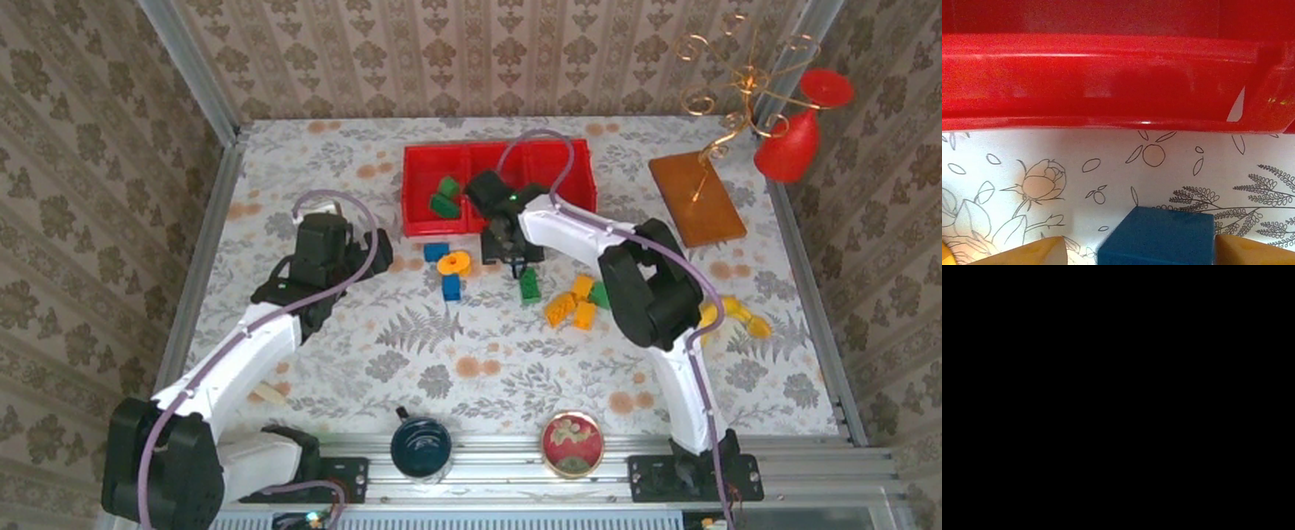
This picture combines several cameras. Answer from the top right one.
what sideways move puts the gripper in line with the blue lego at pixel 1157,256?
0.5 centimeters to the right
